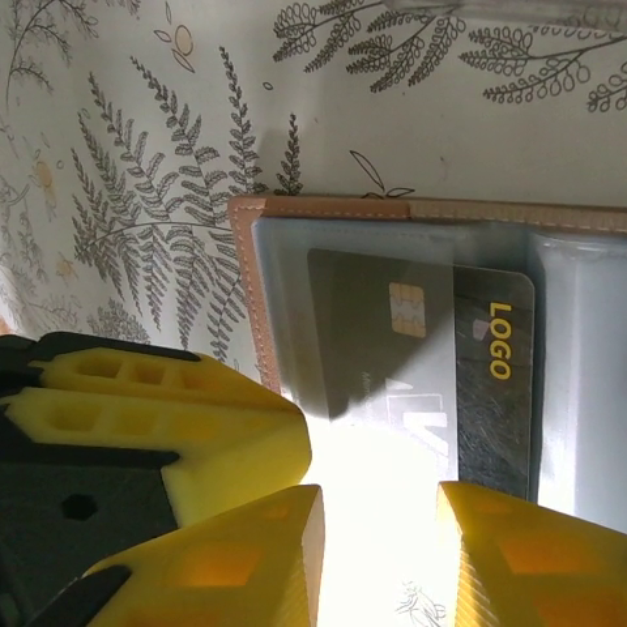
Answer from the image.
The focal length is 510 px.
Estimate how far the dark credit card at (489, 372) sits to the left or right of the gripper tips.
2.2 centimetres to the right.
How far away does the dark credit card at (489, 372) sit from the point where this was shot?
10.2 centimetres.
